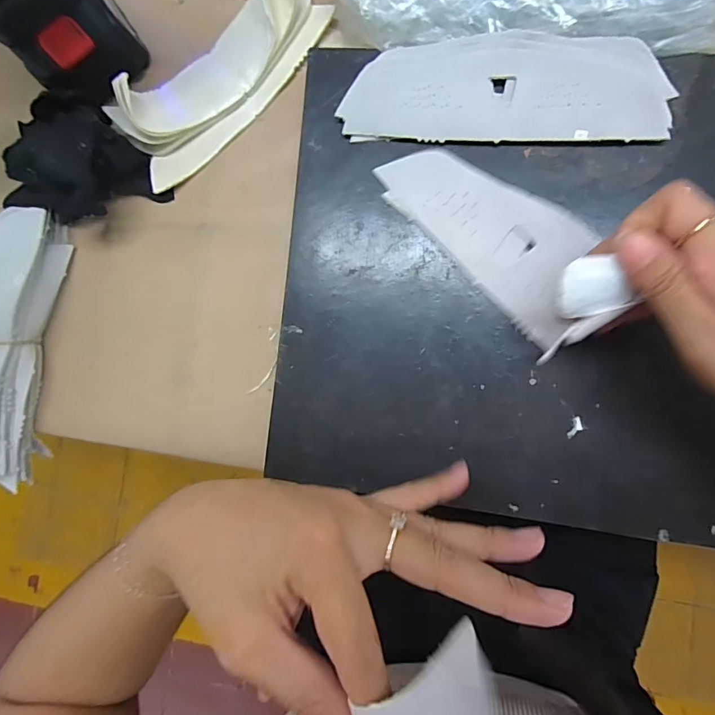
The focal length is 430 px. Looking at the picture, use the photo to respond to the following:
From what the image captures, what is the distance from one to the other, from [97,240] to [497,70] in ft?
1.074

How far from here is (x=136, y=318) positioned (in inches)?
13.93

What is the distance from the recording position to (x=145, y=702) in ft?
1.502

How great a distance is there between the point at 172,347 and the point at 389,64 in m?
0.262

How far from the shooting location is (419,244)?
0.285 m

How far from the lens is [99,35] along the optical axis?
0.306 meters

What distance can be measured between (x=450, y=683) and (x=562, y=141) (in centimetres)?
29.5

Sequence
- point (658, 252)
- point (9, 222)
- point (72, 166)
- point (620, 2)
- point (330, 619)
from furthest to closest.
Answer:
point (9, 222) → point (72, 166) → point (620, 2) → point (658, 252) → point (330, 619)

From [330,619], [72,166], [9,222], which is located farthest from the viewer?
[9,222]

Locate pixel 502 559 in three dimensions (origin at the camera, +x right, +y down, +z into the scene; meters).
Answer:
(0.064, 0.086, 0.189)

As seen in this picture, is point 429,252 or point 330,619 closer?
point 330,619

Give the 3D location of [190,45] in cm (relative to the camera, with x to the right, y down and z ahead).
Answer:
(-13.7, -25.9, 34.8)

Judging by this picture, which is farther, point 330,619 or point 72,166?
point 72,166

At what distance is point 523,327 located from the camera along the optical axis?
10.68 inches

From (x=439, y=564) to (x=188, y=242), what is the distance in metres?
0.290

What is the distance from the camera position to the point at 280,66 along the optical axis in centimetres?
32.0

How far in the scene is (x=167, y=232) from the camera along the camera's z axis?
34.4cm

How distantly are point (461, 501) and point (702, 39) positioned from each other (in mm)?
333

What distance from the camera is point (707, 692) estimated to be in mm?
986

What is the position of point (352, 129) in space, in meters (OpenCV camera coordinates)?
(-0.003, -0.158, 0.287)

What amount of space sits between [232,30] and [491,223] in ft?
0.833

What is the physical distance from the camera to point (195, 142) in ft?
1.094
